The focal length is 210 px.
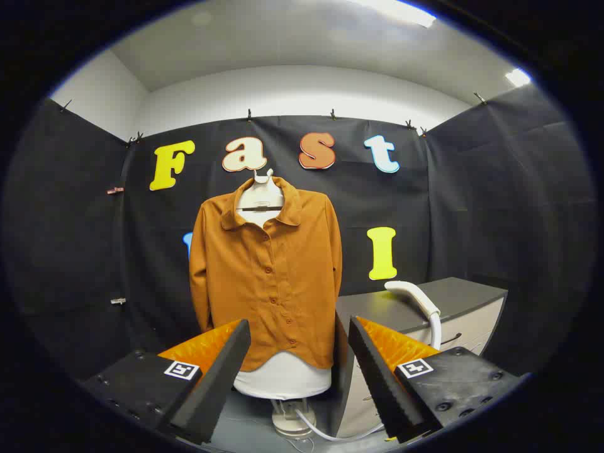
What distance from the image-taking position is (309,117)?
1059mm

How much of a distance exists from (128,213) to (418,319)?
1319mm

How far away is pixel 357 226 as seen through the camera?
40.89 inches

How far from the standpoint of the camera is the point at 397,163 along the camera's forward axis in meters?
1.078

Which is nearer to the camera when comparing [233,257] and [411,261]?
[233,257]

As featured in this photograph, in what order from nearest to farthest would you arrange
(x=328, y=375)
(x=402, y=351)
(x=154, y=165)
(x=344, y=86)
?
(x=402, y=351)
(x=328, y=375)
(x=154, y=165)
(x=344, y=86)

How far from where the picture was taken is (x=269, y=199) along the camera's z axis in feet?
1.909

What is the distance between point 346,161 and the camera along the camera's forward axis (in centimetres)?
104.8

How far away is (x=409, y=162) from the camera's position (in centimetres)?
108.9

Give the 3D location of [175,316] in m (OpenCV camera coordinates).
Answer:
(-0.644, 0.514, 0.808)

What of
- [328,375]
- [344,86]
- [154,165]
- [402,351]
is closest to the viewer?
[402,351]

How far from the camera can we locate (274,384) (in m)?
0.469

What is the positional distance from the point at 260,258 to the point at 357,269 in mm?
647

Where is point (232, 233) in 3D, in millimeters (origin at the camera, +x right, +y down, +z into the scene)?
(-190, 22, 540)

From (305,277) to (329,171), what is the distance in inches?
28.03

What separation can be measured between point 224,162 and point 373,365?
3.488 ft

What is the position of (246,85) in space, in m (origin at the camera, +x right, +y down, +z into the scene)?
(-0.380, -1.126, 1.056)

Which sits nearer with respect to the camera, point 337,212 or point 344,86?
point 337,212

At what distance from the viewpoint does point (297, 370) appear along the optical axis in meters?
0.483

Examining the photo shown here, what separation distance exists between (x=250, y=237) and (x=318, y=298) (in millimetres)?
264

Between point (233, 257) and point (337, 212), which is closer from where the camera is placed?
point (233, 257)

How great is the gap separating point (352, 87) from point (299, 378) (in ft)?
6.285

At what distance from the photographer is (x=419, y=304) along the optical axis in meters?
0.438
